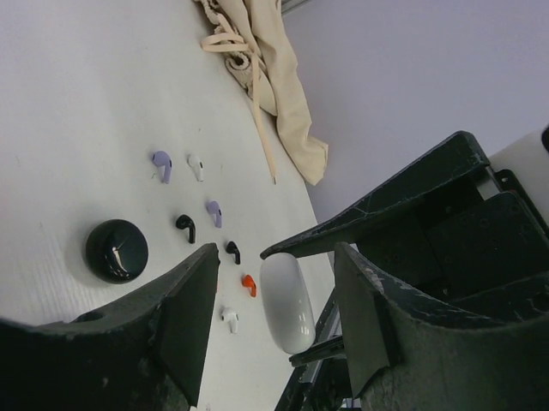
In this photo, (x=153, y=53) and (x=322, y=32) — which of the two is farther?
(x=322, y=32)

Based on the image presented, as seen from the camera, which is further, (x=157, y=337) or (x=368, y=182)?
(x=368, y=182)

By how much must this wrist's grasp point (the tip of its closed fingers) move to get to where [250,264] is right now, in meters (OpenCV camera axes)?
(-0.037, 0.062, 0.307)

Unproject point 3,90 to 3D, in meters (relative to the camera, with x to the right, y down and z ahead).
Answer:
(-0.181, -0.075, 0.217)

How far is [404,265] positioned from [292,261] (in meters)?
0.077

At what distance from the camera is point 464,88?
706 mm

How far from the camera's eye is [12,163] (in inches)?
8.25

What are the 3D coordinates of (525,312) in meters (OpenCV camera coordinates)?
(0.104, 0.046, 0.141)

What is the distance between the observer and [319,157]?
76.2 centimetres

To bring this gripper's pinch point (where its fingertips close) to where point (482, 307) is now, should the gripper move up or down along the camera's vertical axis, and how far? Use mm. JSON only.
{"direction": "down", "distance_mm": 28}

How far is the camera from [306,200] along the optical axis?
0.781 m

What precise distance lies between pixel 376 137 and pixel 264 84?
1.041 feet

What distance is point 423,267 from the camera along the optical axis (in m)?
0.189

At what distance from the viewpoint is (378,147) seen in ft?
2.581

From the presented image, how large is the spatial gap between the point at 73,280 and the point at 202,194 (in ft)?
0.612

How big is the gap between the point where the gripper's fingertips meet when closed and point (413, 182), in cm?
8.0

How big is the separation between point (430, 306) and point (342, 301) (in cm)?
4.8

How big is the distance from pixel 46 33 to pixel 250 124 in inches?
14.21

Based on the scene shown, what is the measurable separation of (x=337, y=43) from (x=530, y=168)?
72.0 centimetres

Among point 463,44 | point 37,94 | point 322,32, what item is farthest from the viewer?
point 322,32

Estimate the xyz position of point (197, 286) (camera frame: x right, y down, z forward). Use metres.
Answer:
(-0.027, 0.026, 0.108)

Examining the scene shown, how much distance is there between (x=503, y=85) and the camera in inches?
26.81

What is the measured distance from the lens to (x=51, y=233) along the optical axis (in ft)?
0.720

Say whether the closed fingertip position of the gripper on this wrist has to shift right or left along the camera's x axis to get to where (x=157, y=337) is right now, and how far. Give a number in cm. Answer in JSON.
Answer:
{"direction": "left", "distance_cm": 2.4}

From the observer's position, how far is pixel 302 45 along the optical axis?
2.670ft

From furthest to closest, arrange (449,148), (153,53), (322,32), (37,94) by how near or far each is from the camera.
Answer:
1. (322,32)
2. (153,53)
3. (37,94)
4. (449,148)

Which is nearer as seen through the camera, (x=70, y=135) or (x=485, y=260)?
(x=485, y=260)
